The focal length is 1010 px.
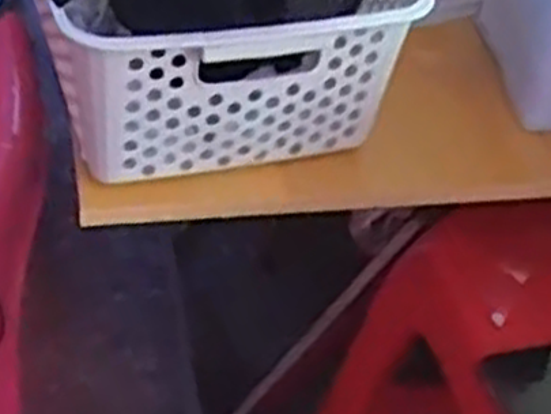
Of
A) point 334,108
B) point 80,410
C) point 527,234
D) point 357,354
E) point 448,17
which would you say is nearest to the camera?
point 334,108

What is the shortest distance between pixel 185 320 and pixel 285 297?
153 millimetres

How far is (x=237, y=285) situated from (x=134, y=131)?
0.883 m

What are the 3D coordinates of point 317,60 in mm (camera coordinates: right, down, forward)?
(26, -91, 628)

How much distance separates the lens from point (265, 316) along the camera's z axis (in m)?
1.523

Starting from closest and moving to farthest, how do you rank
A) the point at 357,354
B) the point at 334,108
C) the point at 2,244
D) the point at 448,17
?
the point at 334,108 → the point at 448,17 → the point at 357,354 → the point at 2,244

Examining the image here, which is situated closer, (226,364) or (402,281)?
(402,281)

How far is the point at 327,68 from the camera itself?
629 millimetres

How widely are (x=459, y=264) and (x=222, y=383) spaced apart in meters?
0.827

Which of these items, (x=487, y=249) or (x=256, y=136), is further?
(x=487, y=249)

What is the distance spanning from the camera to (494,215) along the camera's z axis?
74.8cm

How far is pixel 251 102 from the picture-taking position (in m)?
0.635

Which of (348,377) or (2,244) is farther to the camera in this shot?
(2,244)

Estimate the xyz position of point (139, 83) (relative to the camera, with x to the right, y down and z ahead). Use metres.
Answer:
(-0.083, -0.075, 0.607)

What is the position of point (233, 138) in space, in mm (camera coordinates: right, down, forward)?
(-28, -45, 662)

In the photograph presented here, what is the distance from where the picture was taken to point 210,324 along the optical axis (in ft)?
4.979

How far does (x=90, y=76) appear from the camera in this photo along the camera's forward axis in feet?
2.082

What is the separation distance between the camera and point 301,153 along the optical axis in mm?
697

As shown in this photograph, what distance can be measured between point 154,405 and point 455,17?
77.1cm

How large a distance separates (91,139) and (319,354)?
0.556m

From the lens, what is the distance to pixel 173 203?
673 millimetres

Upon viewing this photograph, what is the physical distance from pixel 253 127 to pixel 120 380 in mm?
875

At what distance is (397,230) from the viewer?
1.009 m
